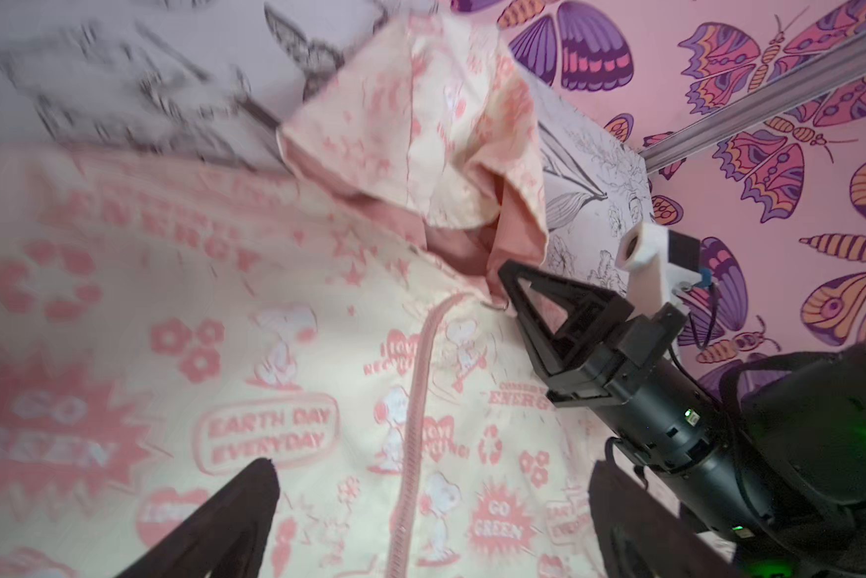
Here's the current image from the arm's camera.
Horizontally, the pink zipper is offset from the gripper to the left.
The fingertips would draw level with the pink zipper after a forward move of 61 mm.
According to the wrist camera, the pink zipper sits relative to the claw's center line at 145 mm down.
